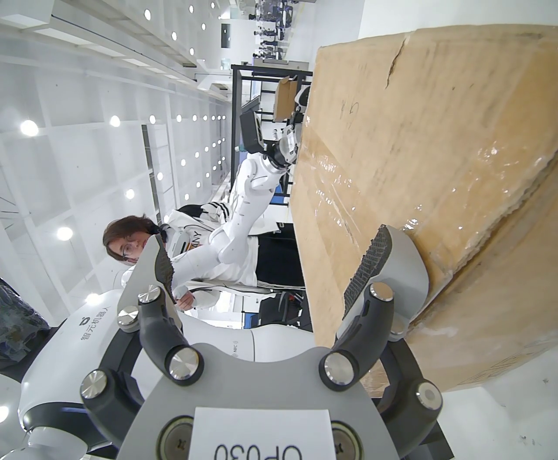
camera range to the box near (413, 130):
4 inches
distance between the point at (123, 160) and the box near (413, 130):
217 inches
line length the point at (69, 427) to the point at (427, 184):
22 inches
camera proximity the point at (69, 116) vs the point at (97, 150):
the point at (69, 116)
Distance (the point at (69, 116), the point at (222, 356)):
190 inches
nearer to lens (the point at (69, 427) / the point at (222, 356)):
the point at (222, 356)
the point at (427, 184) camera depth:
3 inches
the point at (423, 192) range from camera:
3 inches
